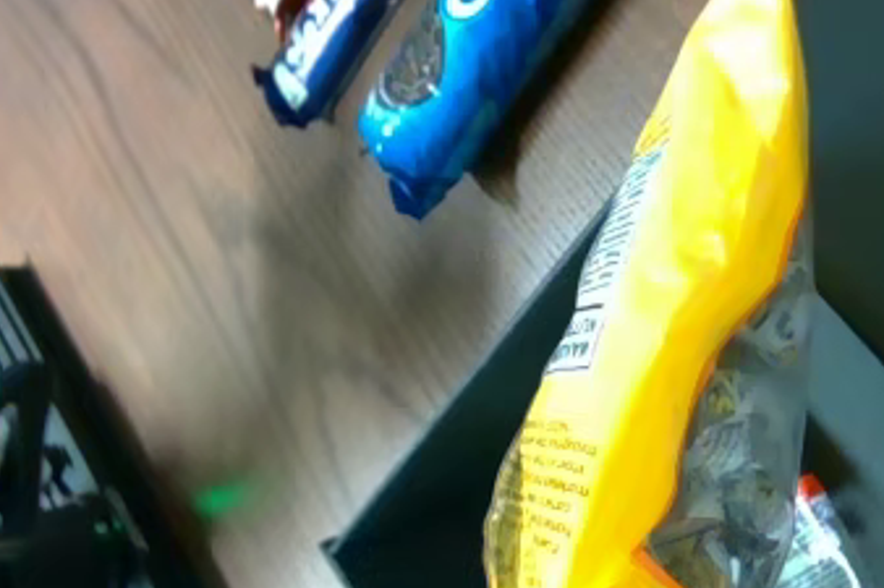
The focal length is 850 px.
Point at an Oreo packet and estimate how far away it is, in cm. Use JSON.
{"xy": [508, 1], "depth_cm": 26.0}
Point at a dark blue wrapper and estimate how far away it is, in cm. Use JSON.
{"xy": [312, 95], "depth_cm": 35.3}
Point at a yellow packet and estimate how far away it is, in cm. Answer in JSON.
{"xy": [689, 260], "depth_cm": 9.0}
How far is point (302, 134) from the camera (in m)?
0.38
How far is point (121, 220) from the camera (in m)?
0.48
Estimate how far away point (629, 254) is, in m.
0.09
